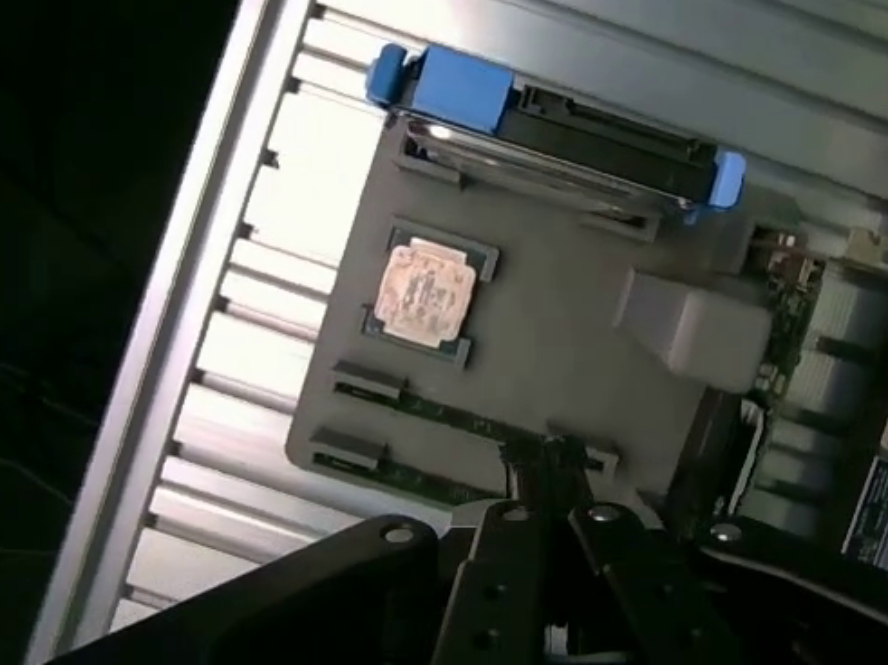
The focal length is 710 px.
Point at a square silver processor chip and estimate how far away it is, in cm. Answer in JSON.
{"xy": [427, 280], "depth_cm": 34.6}
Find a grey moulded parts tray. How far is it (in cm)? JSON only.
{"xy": [404, 416], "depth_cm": 36.1}
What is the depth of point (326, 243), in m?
0.367
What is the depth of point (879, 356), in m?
0.363
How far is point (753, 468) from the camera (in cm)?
29.2
